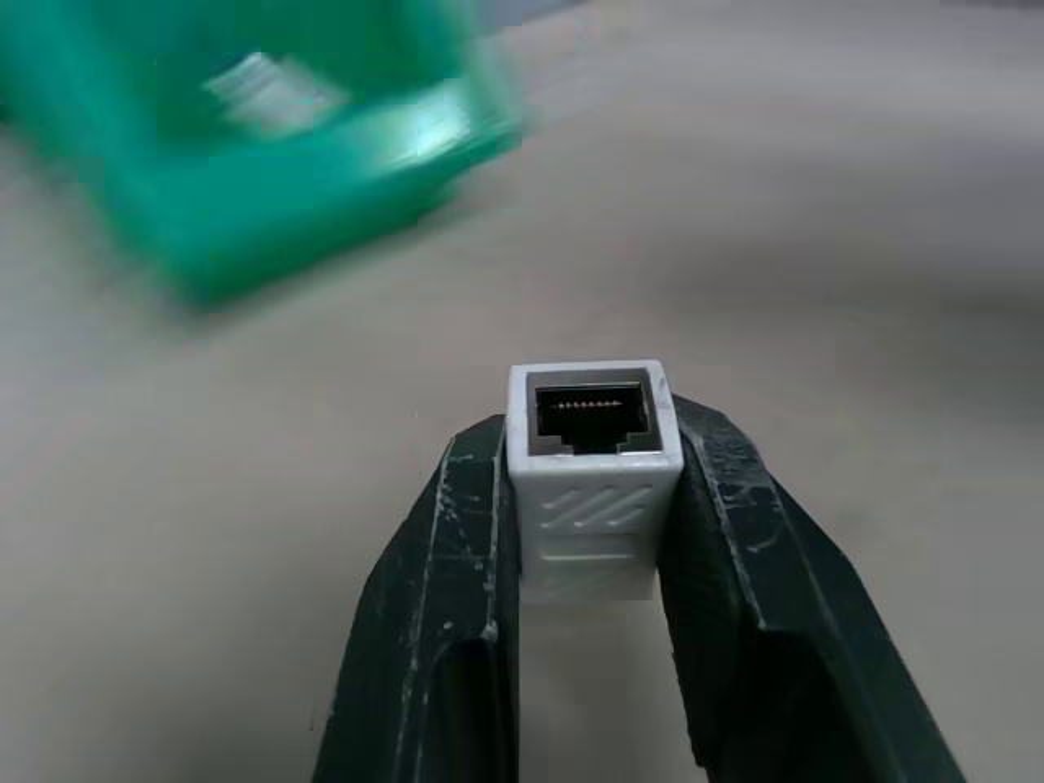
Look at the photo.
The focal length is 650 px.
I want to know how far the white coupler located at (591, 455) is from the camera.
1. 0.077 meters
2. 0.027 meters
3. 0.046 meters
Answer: 1.
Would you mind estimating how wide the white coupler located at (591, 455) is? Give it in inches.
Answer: 0.8 inches
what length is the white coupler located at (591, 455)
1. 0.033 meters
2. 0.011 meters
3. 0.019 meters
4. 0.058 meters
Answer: 1.
